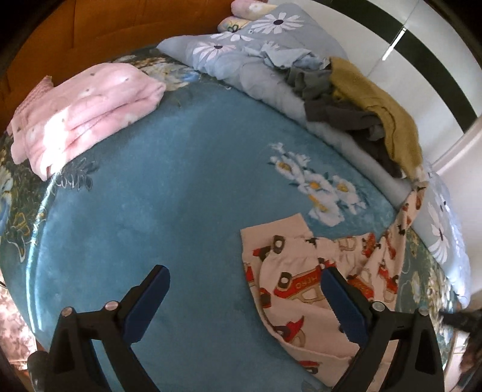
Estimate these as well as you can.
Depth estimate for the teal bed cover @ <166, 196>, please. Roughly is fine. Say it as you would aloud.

Eight inches

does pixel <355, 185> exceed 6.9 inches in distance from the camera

Yes

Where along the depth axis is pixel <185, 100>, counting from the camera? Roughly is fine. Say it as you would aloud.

Thirteen inches

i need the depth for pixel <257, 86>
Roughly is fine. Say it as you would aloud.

Fifteen inches

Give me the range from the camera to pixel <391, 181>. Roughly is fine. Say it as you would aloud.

Fifteen inches

